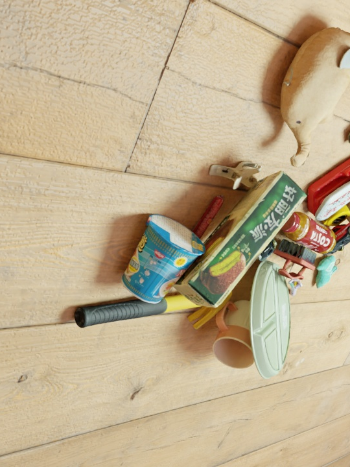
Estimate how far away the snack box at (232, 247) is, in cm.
95.7
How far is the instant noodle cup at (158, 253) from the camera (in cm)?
90.3
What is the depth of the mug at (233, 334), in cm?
113.4
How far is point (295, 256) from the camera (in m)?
1.164
